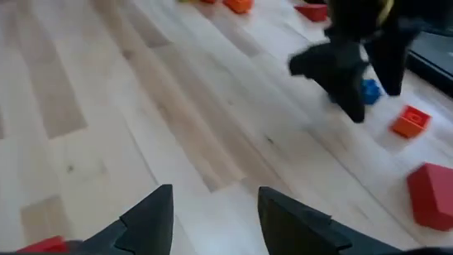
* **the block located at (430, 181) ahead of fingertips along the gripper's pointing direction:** 0.148 m
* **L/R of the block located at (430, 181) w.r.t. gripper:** right
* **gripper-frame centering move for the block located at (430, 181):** right 0.232 m / down 0.072 m
